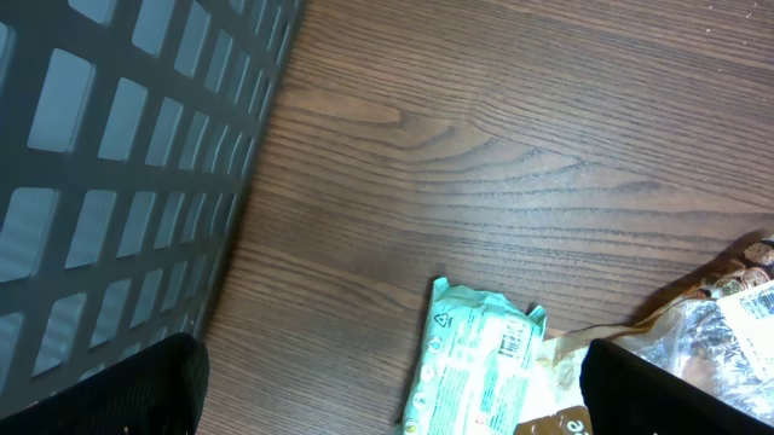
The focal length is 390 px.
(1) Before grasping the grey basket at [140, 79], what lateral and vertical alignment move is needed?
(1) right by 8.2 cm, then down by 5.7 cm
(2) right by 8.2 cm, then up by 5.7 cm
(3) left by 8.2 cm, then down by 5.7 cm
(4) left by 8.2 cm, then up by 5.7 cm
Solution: (4)
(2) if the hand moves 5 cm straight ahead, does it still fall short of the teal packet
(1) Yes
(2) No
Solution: (1)
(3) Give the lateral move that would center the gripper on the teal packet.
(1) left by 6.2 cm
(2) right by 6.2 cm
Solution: (2)
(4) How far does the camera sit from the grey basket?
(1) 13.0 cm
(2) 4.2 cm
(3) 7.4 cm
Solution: (1)
